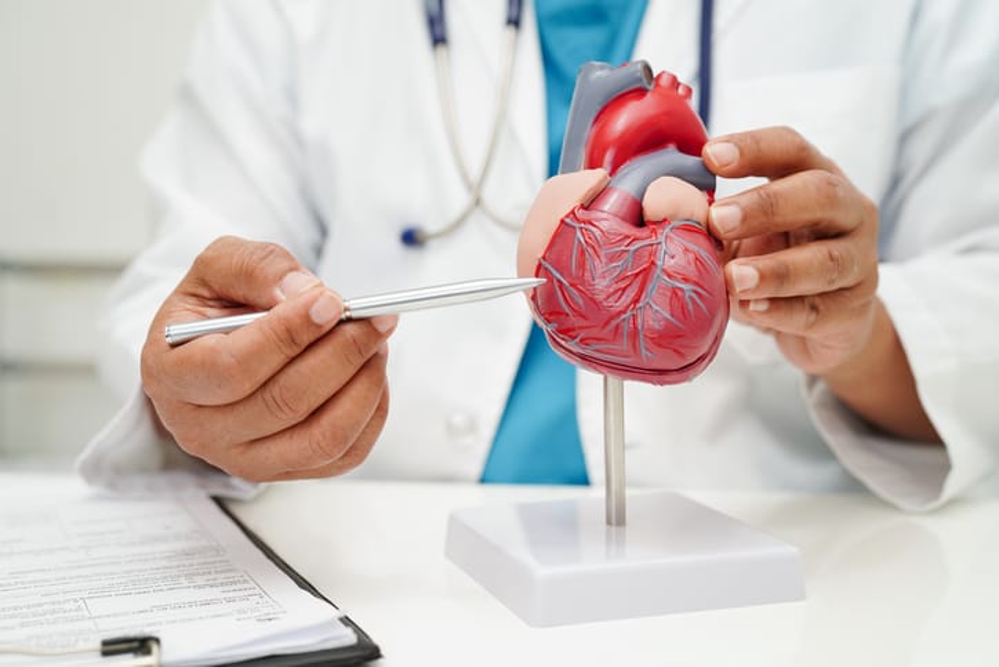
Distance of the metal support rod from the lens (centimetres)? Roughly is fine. 58
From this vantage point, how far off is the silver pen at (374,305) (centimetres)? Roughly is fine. 52
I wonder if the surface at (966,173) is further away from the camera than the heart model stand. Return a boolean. true
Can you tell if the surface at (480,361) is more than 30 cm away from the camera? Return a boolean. true
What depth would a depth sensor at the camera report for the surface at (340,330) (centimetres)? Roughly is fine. 53
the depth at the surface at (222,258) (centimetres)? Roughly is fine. 56
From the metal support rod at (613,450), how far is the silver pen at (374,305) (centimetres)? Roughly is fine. 12
